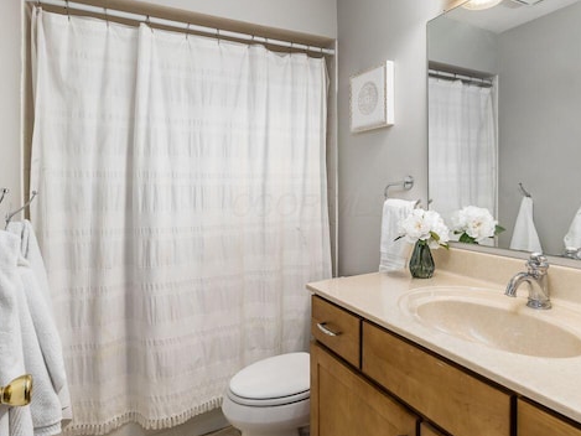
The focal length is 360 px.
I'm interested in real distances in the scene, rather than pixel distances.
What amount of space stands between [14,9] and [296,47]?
1.29 m

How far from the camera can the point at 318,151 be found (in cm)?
211

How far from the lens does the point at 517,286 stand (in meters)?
1.02

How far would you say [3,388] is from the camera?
0.66 meters

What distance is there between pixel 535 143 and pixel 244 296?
59.4 inches

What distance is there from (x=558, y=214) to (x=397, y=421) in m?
0.81

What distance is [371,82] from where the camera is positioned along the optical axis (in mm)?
1794

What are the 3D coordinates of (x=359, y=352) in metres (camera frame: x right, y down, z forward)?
(0.21, 0.40, 1.09)

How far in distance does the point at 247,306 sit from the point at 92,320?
724mm

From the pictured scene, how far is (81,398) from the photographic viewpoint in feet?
5.59

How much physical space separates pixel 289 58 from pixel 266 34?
198 millimetres

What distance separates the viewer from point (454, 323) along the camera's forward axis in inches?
45.2

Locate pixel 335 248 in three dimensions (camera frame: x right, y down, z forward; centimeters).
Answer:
(28, 18, 223)

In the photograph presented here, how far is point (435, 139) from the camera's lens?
4.95ft

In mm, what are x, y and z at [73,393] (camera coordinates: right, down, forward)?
(-949, 767, 1686)

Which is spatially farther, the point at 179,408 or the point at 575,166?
the point at 179,408

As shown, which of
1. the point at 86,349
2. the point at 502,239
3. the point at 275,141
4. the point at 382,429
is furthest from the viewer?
the point at 275,141

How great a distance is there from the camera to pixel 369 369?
1048mm

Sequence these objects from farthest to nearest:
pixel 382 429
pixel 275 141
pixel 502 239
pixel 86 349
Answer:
pixel 275 141 → pixel 86 349 → pixel 502 239 → pixel 382 429

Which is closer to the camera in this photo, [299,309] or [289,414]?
[289,414]

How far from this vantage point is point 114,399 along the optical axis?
1758 millimetres

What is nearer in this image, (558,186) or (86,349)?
(558,186)

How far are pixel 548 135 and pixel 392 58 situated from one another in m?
0.83
